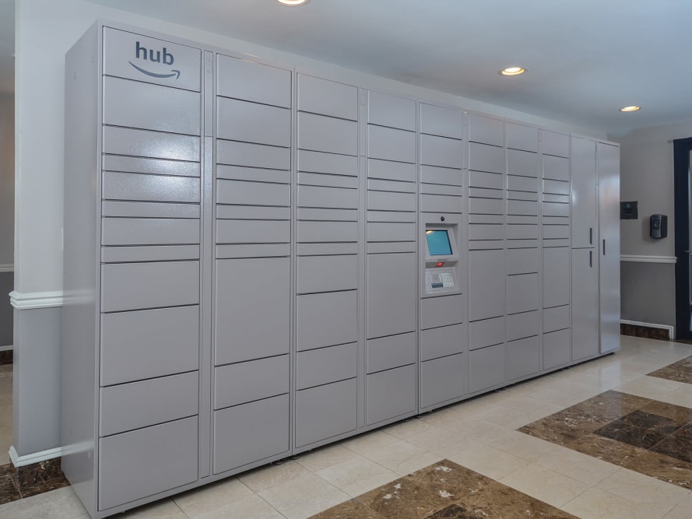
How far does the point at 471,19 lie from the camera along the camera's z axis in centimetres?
305

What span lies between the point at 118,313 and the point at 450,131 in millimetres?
2651

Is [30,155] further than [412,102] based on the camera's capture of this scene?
No

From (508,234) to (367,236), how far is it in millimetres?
1598

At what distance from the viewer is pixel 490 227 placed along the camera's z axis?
406cm

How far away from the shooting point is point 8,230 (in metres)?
5.20

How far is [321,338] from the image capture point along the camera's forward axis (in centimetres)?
299

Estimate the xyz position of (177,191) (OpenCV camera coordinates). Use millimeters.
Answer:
(-833, -339, 2415)

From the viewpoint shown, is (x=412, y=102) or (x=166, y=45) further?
(x=412, y=102)

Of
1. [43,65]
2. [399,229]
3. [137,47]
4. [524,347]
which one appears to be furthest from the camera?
[524,347]

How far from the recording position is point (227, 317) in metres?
2.59

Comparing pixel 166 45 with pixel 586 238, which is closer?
pixel 166 45

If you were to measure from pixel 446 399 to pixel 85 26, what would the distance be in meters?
3.44

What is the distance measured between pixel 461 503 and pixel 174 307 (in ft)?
5.67

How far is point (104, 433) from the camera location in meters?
2.22

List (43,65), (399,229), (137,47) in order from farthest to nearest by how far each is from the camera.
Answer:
(399,229), (43,65), (137,47)

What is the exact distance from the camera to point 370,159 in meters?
3.22

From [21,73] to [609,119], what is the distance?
5.95 metres

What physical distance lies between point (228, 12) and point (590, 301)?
435cm

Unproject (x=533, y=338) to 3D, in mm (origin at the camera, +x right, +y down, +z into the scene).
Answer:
(1715, 719, 4458)

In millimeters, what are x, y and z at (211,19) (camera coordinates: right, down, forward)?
(-841, -1498, 3046)

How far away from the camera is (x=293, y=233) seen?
2847 mm

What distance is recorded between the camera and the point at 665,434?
3287 mm
